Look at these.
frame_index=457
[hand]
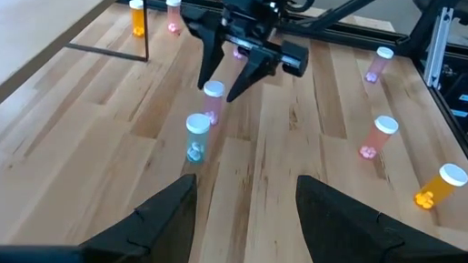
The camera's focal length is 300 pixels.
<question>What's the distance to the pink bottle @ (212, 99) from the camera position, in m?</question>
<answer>0.382 meters</answer>
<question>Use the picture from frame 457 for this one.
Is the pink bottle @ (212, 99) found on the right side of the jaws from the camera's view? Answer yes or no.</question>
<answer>no</answer>
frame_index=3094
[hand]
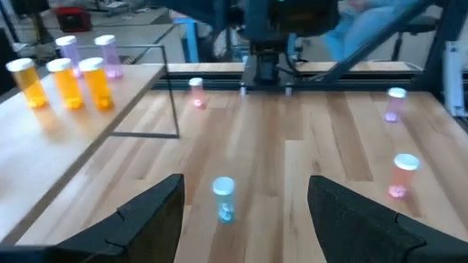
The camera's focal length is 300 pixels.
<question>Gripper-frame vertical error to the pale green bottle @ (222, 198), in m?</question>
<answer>0.142 meters down</answer>
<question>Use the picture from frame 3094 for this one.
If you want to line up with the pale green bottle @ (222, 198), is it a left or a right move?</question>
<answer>left</answer>
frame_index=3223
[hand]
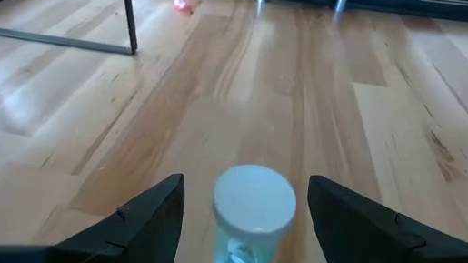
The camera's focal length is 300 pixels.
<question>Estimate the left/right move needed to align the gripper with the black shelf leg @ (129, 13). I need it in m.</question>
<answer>0.096 meters to the left</answer>
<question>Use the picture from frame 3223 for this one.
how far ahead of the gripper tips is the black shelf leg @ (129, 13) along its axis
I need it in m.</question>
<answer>0.186 meters</answer>
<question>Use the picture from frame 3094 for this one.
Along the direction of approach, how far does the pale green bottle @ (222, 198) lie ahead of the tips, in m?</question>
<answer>0.226 meters</answer>
